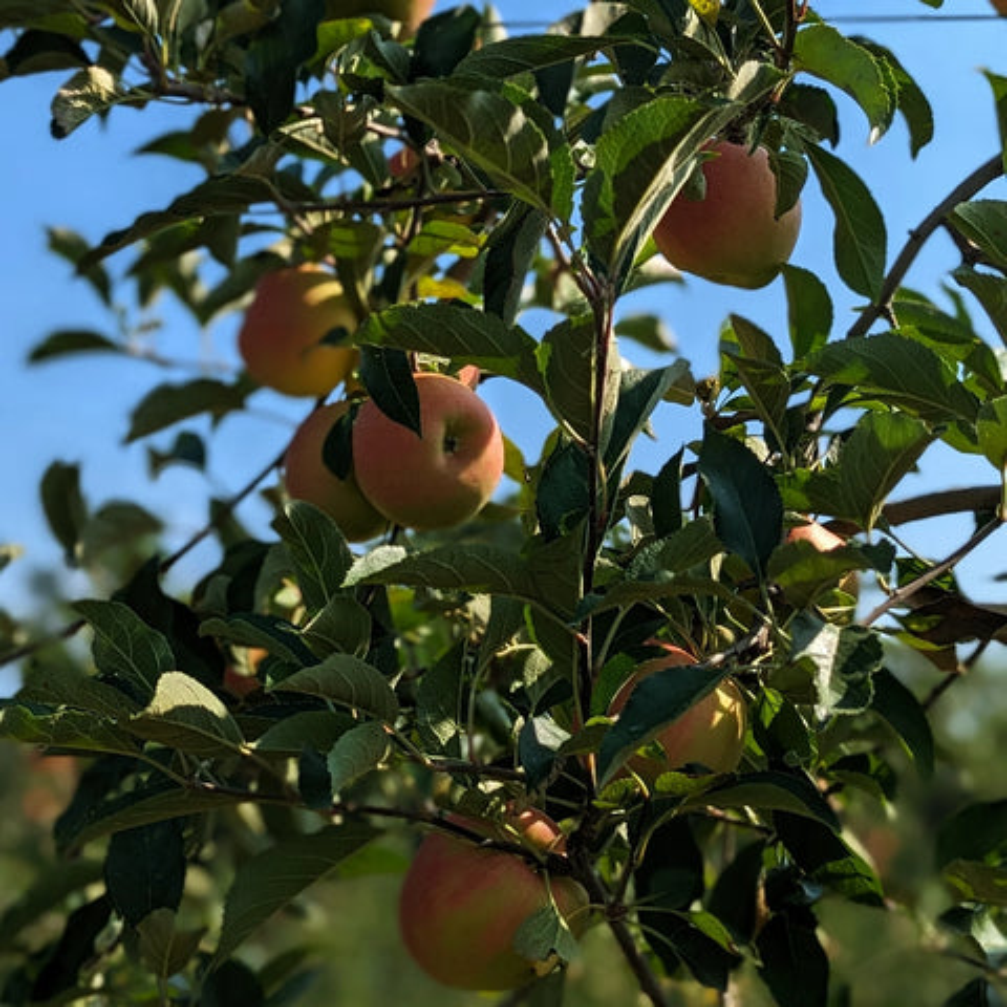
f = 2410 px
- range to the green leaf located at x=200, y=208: 103.4 cm
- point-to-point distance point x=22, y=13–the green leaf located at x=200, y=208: 14.2 cm
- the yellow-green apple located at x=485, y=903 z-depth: 94.6 cm
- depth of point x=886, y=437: 85.8 cm
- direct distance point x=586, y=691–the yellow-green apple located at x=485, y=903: 11.6 cm
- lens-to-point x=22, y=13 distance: 109.2 cm
